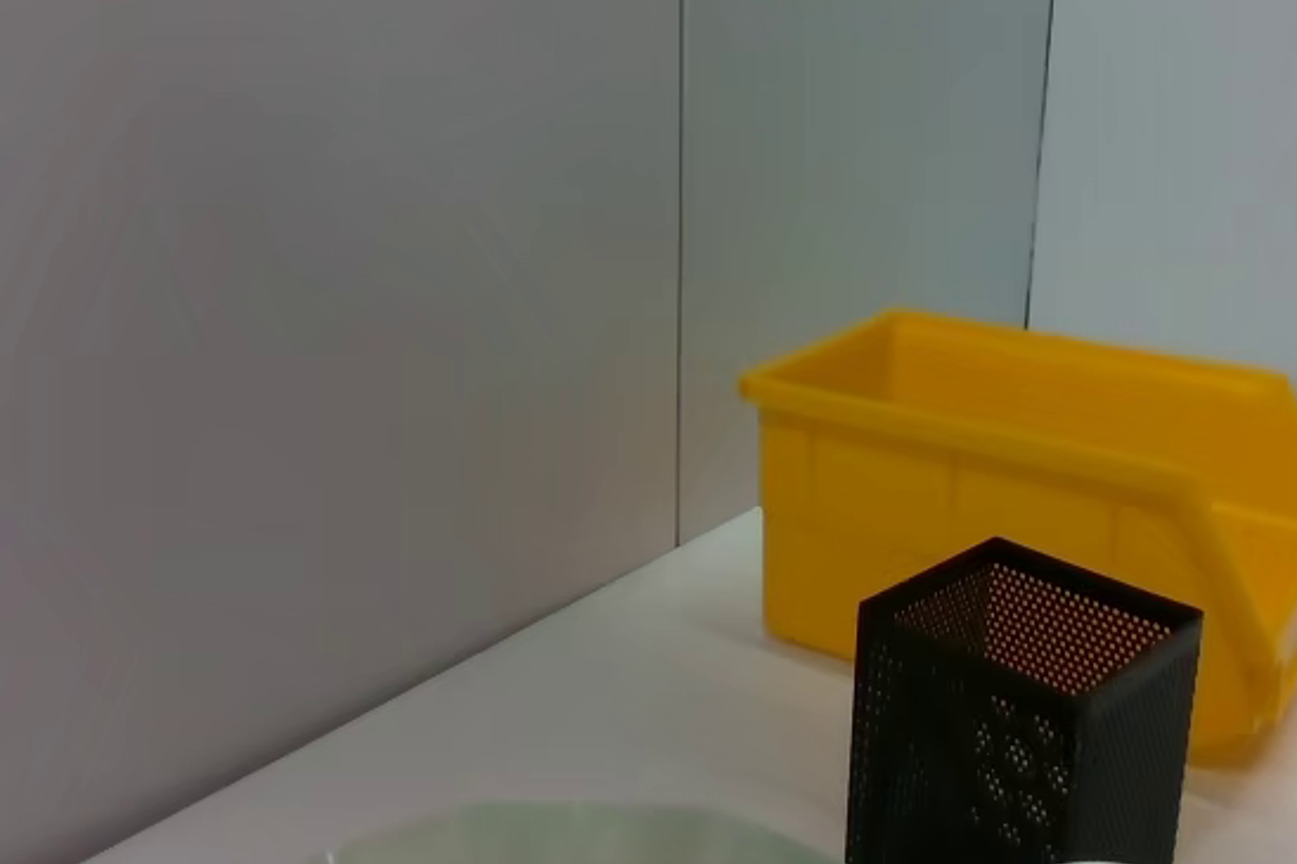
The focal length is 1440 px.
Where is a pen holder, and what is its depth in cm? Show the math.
Location: (1018, 720)
Edge pixels: (852, 706), (1190, 725)
Size in pixels = √((1190 - 852)² + (725 - 706)²) = 339 px
Physical size ≈ 9.7 cm
Distance from the camera = focal length · physical size / size in pixels = 1440 · 9.7 / 339 = 41.2 cm
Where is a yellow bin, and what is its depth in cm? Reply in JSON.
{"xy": [1042, 460], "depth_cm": 51.9}
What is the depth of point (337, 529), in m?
0.536
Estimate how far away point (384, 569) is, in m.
0.559
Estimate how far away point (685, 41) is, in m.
0.649
